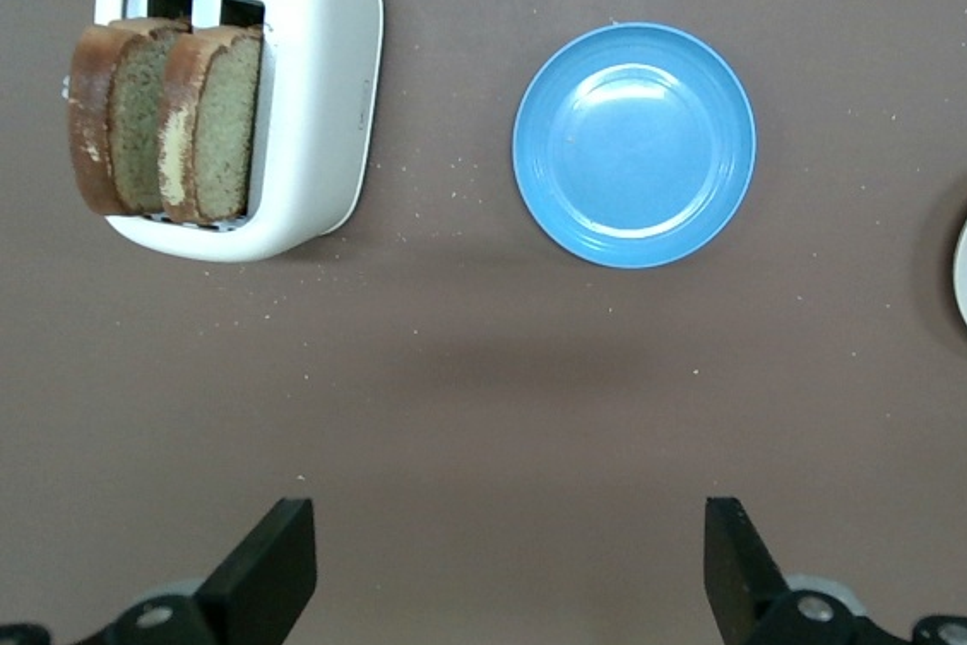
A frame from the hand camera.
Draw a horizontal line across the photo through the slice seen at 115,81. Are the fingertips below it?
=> yes
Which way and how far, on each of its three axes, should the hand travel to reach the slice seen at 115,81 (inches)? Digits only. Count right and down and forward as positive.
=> (-8.1, -5.4, +6.7)
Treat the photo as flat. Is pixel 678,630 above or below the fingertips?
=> below
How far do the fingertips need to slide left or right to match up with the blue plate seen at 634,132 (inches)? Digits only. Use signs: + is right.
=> +3.0
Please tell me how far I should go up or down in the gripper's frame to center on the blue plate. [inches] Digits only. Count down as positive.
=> -5.3
